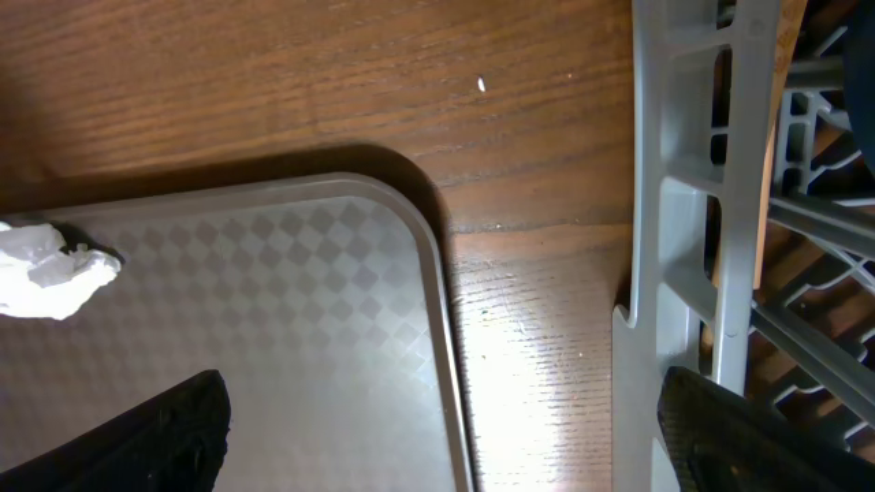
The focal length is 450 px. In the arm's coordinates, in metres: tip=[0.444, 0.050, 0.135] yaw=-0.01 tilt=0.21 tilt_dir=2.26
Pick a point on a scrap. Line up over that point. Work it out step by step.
Scrap: pixel (49, 274)
Where the gripper would land: (473, 237)
Error right in the picture ≈ -0.240 m
Error up in the picture ≈ -0.024 m
Picture right, in the arm's axes = (cos(yaw), sin(yaw)) = (cos(-0.01), sin(-0.01)) = (1.000, -0.010)
Picture up, in the arm's axes = (-sin(yaw), cos(yaw)) = (0.010, 1.000)
Move = error right · picture right + error up · picture up = -0.240 · (1.000, -0.010) + (-0.024) · (0.010, 1.000) = (-0.240, -0.022) m
Goal = tip + move = (0.444, 0.050) + (-0.240, -0.022) = (0.204, 0.028) m
Length of the move = √((-0.240)² + (-0.022)²) = 0.241 m
Lined up to begin with (within 0.02 m)? 0.241 ≥ 0.02, so no
